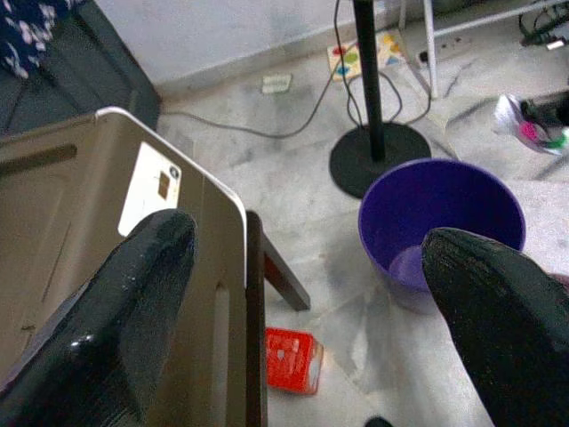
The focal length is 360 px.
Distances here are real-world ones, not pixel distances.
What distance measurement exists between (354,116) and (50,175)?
0.981 meters

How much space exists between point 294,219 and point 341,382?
43.8cm

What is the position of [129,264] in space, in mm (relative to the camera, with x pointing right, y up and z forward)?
(-29, -9, 67)

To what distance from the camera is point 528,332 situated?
62 mm

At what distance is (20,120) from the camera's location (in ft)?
2.586

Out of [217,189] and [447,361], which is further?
[447,361]

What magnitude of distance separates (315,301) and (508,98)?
2.020ft

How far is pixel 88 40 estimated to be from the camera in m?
1.081

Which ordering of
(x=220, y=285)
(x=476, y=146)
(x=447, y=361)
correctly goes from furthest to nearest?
(x=476, y=146) → (x=447, y=361) → (x=220, y=285)

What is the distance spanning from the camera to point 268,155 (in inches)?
46.02

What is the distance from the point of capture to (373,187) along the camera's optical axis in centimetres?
68.3

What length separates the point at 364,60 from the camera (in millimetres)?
781

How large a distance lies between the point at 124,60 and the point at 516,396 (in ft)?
4.710

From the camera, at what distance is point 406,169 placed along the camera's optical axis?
69.9 cm

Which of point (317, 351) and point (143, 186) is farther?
point (317, 351)

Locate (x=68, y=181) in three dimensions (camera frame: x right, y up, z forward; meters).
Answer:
(-0.184, 0.028, 0.306)

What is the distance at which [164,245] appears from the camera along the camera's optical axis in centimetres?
7.6

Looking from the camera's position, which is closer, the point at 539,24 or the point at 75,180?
the point at 75,180

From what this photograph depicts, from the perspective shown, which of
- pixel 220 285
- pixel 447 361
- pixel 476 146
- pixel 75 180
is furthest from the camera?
pixel 476 146

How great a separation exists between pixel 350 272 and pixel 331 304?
95 mm

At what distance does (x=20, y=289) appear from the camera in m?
0.260

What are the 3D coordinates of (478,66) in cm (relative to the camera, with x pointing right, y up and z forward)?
(60.8, 46.6, 112.8)

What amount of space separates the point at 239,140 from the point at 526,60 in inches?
36.75
